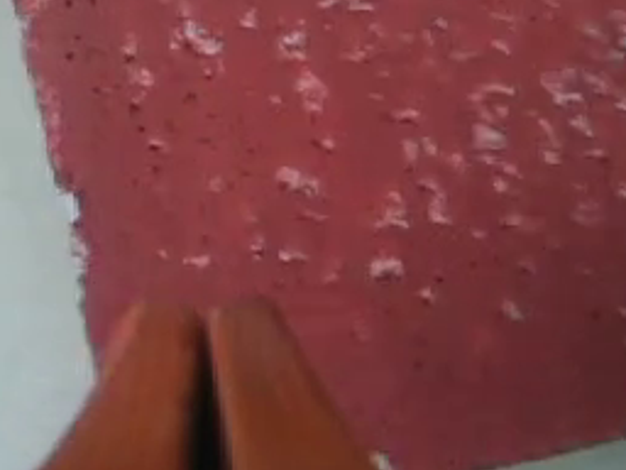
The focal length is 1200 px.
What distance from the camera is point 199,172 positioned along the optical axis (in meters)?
0.217

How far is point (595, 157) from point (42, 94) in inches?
3.92

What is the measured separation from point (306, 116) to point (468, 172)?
3.0 cm

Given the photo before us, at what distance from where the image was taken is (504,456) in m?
0.208

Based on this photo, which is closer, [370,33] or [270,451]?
[270,451]

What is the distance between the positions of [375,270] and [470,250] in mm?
17

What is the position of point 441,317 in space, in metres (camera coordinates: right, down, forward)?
(0.021, 0.013, 0.211)

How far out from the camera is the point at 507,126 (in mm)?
215

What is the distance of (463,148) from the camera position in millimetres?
215

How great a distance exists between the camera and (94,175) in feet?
0.715

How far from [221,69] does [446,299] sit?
57 mm

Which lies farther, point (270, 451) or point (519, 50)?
point (519, 50)

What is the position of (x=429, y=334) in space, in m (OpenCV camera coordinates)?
(0.019, 0.016, 0.211)

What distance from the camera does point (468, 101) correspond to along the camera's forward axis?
0.216 meters

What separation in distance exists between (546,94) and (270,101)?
1.91 inches

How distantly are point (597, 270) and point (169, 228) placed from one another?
0.073m

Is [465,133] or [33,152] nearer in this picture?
[465,133]

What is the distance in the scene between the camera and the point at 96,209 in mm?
217

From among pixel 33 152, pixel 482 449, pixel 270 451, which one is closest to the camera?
pixel 270 451

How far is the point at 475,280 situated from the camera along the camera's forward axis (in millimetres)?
212

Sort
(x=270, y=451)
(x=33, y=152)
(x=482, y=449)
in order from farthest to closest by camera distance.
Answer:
1. (x=33, y=152)
2. (x=482, y=449)
3. (x=270, y=451)

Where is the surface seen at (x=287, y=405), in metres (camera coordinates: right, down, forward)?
(-0.002, 0.013, 0.095)

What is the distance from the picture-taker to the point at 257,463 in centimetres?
8.7
